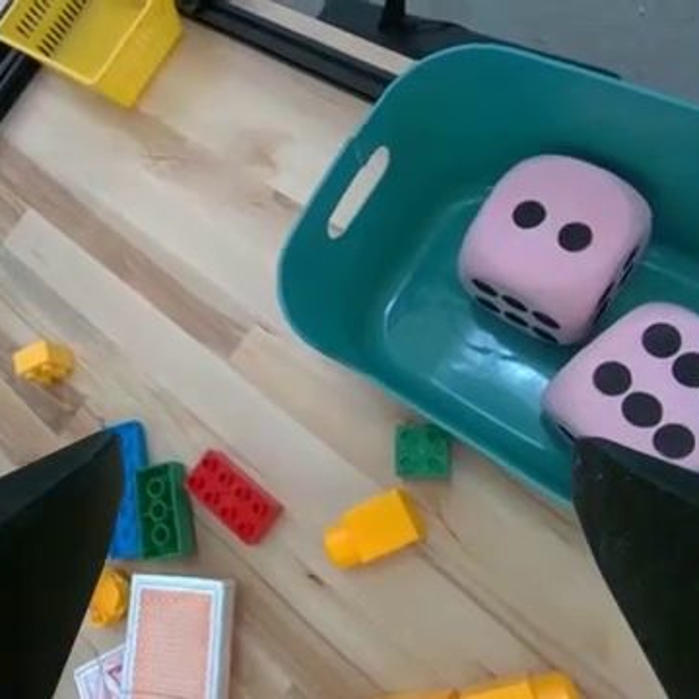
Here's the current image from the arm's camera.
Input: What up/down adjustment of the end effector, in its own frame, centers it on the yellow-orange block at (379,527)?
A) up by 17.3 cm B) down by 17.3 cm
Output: B) down by 17.3 cm
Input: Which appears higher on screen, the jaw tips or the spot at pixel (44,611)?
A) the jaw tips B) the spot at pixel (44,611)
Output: A) the jaw tips
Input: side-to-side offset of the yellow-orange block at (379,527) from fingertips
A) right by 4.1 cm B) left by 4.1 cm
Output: A) right by 4.1 cm
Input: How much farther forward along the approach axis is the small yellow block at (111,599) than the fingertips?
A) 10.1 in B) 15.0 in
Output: A) 10.1 in
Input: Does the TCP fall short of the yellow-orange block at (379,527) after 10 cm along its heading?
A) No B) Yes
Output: B) Yes
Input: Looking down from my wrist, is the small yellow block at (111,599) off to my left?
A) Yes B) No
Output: A) Yes
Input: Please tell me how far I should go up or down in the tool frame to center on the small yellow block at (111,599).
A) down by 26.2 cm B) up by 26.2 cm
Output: A) down by 26.2 cm
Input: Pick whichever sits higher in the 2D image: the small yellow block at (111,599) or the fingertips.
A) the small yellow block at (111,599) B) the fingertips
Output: B) the fingertips
